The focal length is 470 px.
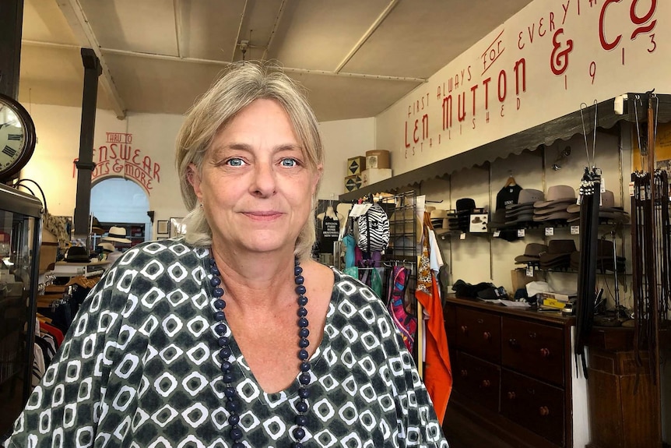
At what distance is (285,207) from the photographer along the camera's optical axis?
1.04 meters

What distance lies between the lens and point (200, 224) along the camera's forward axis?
45.9 inches

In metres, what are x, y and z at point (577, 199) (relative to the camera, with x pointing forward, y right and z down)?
(3.34, 1.73, -0.18)

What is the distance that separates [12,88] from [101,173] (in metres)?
6.51

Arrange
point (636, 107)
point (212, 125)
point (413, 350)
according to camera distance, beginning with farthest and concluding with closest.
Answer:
point (413, 350)
point (636, 107)
point (212, 125)

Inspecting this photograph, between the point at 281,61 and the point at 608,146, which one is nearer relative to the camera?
the point at 608,146

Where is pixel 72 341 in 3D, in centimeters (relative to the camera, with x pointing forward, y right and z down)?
(94, -53, 24)

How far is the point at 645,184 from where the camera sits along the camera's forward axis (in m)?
2.79

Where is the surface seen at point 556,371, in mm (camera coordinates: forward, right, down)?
(3168, 1498, 995)

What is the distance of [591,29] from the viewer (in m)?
3.67

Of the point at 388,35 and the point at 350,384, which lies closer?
the point at 350,384

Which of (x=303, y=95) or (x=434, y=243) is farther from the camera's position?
(x=434, y=243)

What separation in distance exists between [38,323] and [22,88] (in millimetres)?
6011

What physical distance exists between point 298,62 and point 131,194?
456 centimetres

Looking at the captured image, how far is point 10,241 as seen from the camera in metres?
1.67

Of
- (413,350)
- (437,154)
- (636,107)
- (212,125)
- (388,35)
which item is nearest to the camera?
(212,125)

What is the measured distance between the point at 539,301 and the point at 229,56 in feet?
14.8

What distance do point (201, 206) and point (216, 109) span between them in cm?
26

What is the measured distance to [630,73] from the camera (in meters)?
3.34

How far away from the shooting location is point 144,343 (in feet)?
3.17

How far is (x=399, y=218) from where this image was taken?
3879 mm

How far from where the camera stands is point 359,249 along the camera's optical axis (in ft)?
12.3

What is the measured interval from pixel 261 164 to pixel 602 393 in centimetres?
297
